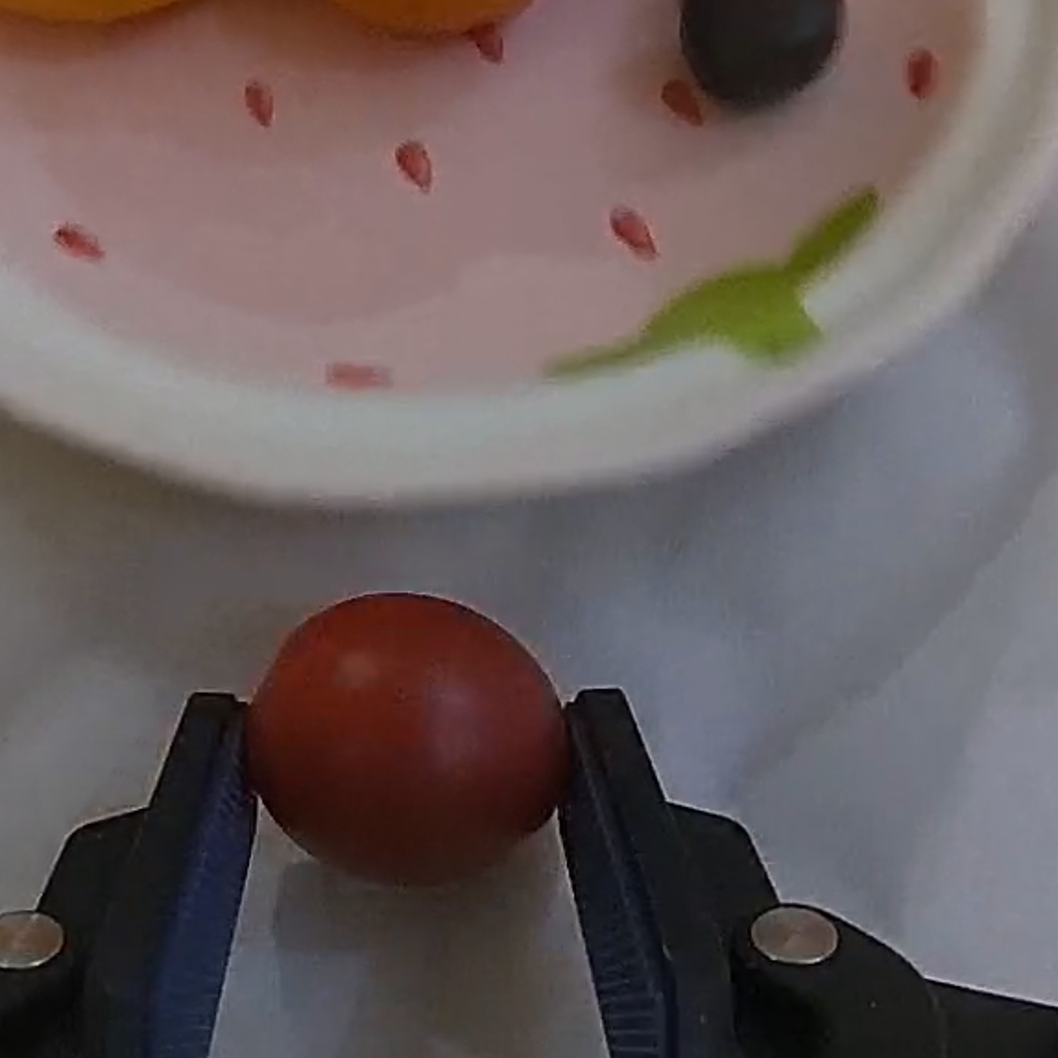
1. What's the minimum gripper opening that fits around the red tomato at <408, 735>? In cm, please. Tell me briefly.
Something like 3.3 cm.
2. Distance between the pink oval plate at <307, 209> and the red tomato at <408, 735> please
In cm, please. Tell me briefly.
Somewhere around 8.5 cm.
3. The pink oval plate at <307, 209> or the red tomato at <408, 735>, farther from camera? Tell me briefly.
The pink oval plate is further.
